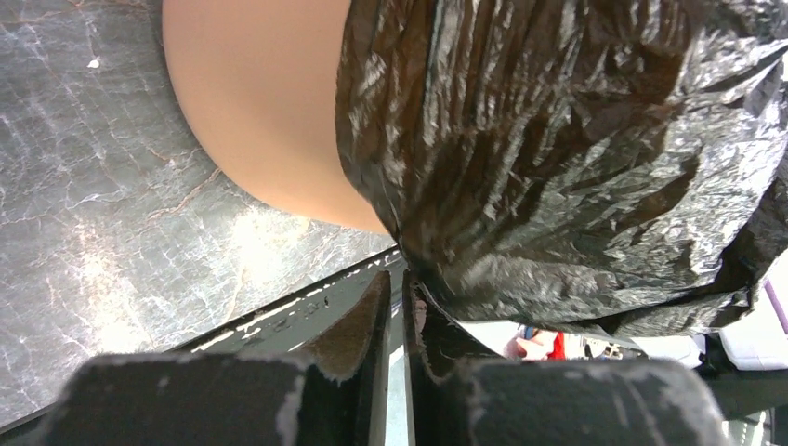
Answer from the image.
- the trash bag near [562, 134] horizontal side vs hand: right
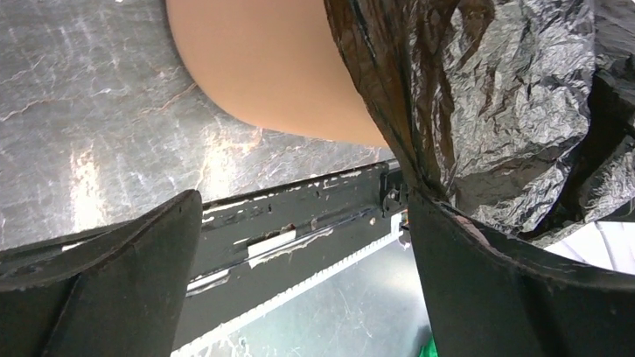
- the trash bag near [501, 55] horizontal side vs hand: right
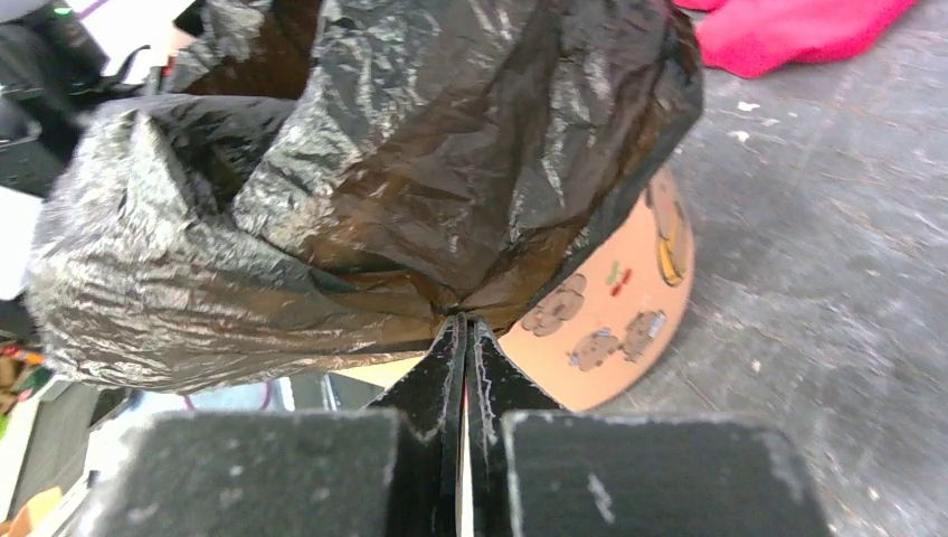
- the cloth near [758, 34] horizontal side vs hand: right
